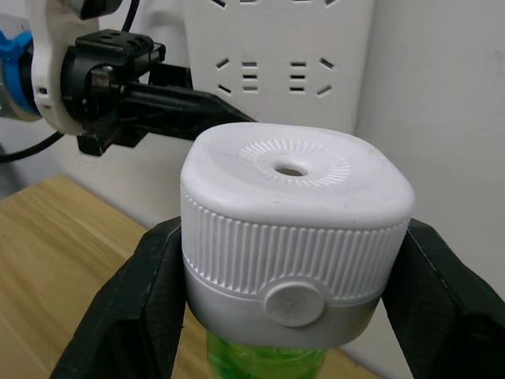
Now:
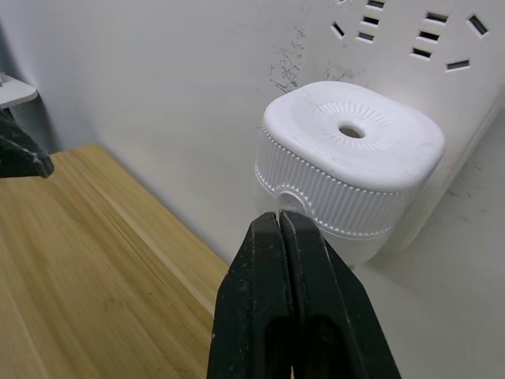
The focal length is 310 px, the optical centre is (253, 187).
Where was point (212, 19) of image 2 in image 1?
hidden
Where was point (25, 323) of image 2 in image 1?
[20, 343]
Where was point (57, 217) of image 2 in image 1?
[30, 246]
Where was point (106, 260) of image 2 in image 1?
[86, 275]
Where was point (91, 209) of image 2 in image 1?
[62, 233]
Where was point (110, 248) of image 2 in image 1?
[87, 264]
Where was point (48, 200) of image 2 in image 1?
[18, 232]
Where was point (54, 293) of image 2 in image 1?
[43, 313]
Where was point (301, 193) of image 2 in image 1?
moved
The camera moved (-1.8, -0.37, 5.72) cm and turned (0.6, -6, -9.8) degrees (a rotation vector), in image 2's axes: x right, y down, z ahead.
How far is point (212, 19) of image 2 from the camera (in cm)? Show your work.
Same point in image 1: hidden, so can't triangulate
Depth ≈ 23.3 cm
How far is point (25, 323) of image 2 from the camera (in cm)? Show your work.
Same point in image 1: (20, 343)
Lens distortion: small
With the camera's turn undone = (20, 343) rotated by (-0.6, 6, 9.8) degrees = (45, 299)
Disparity in y = 299 - 323 = -24 px
Pixels from centre = 299 - 187 = 112 px
Depth = (focal length * move down - pixels from centre * move ahead) / disparity = (310 * (-0.37) - 112 * 5.72) / (-24) = (-114.7 - 640.64) / (-24) = -755.34 / (-24) = 31.5 cm
